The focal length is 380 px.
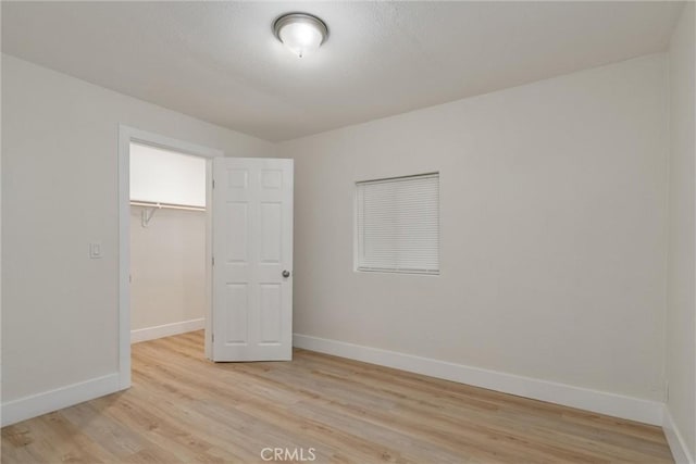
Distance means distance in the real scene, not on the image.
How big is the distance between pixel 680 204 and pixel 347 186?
9.16ft

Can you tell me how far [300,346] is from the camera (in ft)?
14.8

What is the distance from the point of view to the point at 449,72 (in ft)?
9.41

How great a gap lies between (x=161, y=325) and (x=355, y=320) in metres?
2.70

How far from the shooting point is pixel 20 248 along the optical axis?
2625 millimetres

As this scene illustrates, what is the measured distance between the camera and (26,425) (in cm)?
253

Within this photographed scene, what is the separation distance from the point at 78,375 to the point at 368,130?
3.35 m

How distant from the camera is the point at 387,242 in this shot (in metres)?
3.93

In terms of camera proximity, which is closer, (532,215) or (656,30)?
(656,30)

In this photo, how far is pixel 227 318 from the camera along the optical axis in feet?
13.0

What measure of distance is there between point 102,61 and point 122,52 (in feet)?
0.77

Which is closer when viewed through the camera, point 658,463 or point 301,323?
point 658,463

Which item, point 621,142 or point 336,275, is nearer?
point 621,142

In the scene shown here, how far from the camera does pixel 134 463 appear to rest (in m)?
2.10

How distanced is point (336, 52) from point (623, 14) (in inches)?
66.3

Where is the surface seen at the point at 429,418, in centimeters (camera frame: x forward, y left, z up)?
(264, -56, -130)

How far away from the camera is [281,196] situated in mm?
4055

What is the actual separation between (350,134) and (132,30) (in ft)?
7.52

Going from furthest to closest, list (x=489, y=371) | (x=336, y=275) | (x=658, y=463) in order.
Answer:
1. (x=336, y=275)
2. (x=489, y=371)
3. (x=658, y=463)

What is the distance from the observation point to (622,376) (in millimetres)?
2652

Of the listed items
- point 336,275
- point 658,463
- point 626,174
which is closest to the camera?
point 658,463

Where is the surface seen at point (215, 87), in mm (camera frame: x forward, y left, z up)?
(3113, 1087, 1190)

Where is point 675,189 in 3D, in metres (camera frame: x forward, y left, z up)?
(2.30, -2.00, 0.26)
